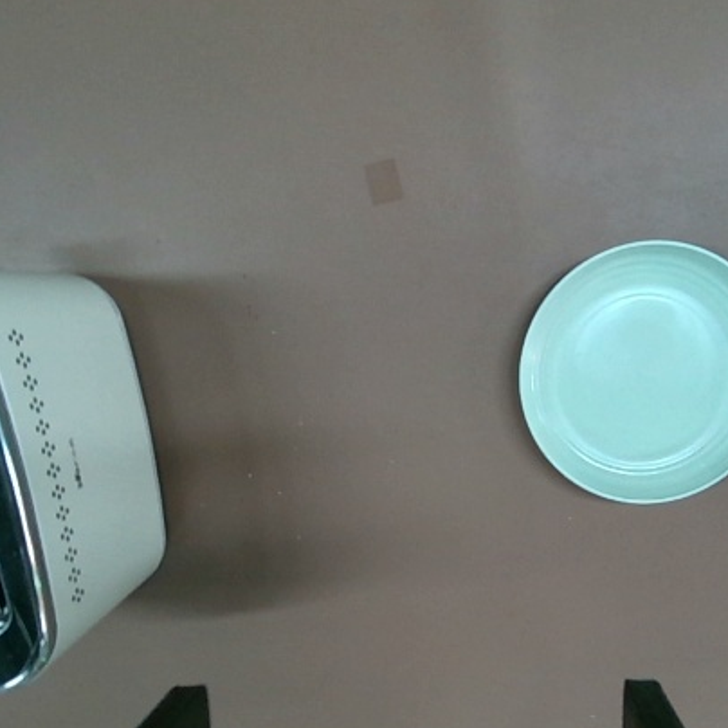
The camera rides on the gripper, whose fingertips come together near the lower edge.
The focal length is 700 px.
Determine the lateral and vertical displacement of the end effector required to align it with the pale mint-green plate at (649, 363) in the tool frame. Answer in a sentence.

Move the gripper 6.0 in to the right and 3.3 in up.

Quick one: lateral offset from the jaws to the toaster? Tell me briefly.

Looks like 9.3 in to the left.

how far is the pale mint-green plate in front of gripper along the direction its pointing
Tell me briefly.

Looks like 15.2 in.

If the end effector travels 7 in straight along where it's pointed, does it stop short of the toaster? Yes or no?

yes

